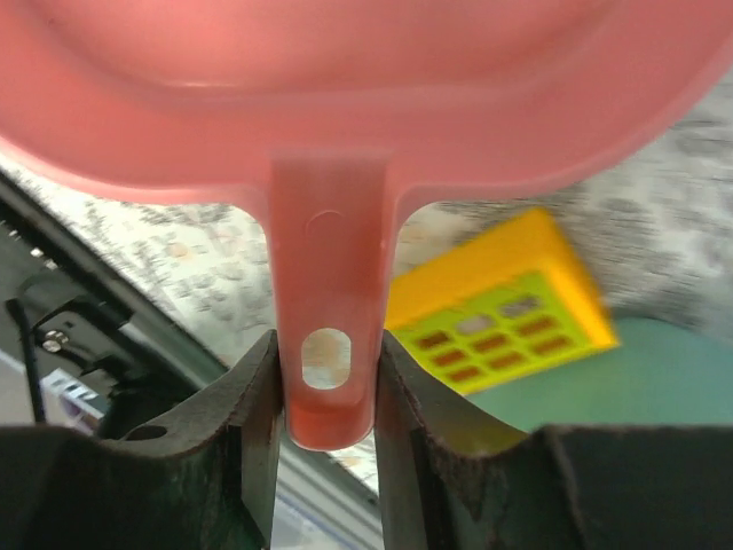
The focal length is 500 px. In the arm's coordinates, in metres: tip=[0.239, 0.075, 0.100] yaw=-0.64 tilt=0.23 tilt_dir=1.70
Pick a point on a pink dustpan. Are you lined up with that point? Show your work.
Pink dustpan: pixel (213, 115)
Where the gripper would land: (328, 341)
Error right in the picture ≈ -0.021 m
Error up in the picture ≈ 0.072 m
Picture right, in the arm's axes = (cos(yaw), sin(yaw)) = (cos(-0.64), sin(-0.64)) = (0.802, -0.597)
Picture up, in the arm's axes = (-sin(yaw), cos(yaw)) = (0.597, 0.802)
Move = error right × picture right + error up × picture up = -0.021 × (0.802, -0.597) + 0.072 × (0.597, 0.802) = (0.026, 0.070) m
Target = tip + move = (0.239, 0.075) + (0.026, 0.070) = (0.265, 0.145) m
Distance to move = √(0.026² + 0.070²) = 0.075 m
Lined up (within 0.02 m)? 0.075 ≥ 0.02, so no
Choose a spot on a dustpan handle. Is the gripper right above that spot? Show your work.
Dustpan handle: pixel (331, 218)
Where the gripper would land: (328, 341)
Error right in the picture ≈ 0.005 m
Error up in the picture ≈ 0.057 m
Picture right, in the arm's axes = (cos(yaw), sin(yaw)) = (cos(-0.64), sin(-0.64)) = (0.802, -0.597)
Picture up, in the arm's axes = (-sin(yaw), cos(yaw)) = (0.597, 0.802)
Move = error right × picture right + error up × picture up = 0.005 × (0.802, -0.597) + 0.057 × (0.597, 0.802) = (0.038, 0.043) m
Target = tip + move = (0.239, 0.075) + (0.038, 0.043) = (0.277, 0.118) m
Distance to move = √(0.038² + 0.043²) = 0.057 m
Lined up (within 0.02 m)? 0.057 ≥ 0.02, so no
